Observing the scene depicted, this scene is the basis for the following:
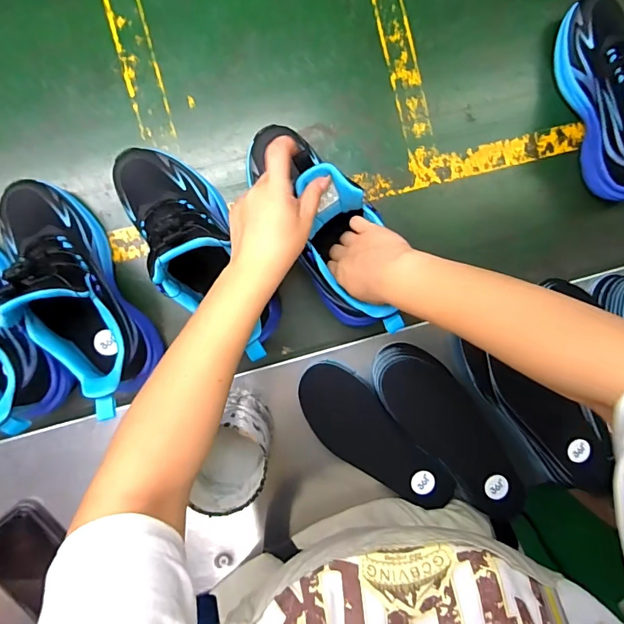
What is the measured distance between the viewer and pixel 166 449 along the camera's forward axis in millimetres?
292

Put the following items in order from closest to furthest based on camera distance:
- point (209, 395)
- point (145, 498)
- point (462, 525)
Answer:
point (145, 498) < point (209, 395) < point (462, 525)

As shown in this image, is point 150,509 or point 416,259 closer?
point 150,509

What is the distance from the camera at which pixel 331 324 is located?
1.746 feet

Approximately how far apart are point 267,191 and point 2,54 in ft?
1.202

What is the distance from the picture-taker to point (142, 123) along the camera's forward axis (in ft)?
1.613

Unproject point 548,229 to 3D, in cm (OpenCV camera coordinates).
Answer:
(30.6, -10.8, 54.6)

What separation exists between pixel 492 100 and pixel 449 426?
0.403 meters

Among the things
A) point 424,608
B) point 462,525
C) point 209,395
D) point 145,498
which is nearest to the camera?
point 424,608

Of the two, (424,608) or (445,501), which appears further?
(445,501)

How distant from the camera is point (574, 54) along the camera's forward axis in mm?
491

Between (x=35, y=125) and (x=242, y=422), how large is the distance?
0.397 meters

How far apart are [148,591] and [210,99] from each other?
18.45 inches

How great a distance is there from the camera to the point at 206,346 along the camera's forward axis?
1.062 feet

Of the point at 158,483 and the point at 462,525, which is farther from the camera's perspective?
the point at 462,525

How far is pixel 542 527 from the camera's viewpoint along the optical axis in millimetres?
550

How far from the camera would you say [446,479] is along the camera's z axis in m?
0.492

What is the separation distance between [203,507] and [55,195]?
34.2 cm

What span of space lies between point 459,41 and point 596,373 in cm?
44.9

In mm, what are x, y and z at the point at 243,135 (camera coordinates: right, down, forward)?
(-78, -204, 499)

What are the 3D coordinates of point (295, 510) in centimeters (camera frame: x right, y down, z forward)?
(-2.0, 24.8, 54.8)

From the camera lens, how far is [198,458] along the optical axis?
0.315 metres

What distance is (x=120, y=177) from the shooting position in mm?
450
